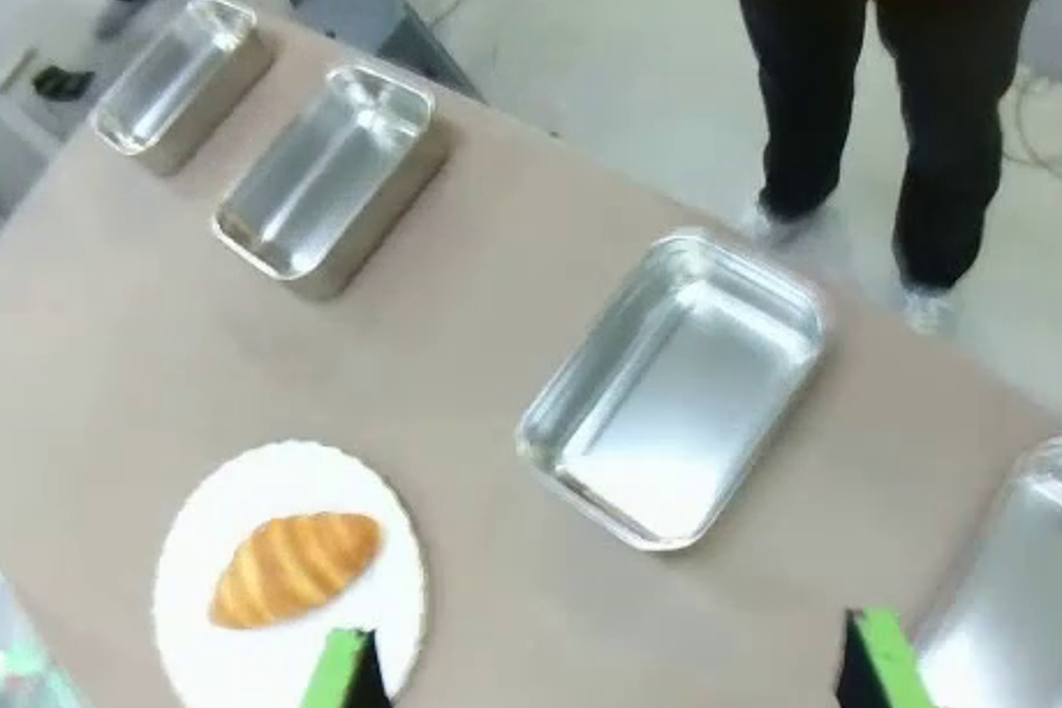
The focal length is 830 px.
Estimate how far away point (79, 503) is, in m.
0.64
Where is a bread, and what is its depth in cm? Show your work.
Position in the image: (299, 565)
Opposite edges: (283, 516), (305, 613)
Span in the image = √((305 - 283)² + (613 - 516)²) = 99 px
Physical span ≈ 6.6 cm
Depth = focal length · physical span / span in the image = 830 · 6.6 / 99 = 55.3 cm
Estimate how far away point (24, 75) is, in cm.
229.8
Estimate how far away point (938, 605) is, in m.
0.46
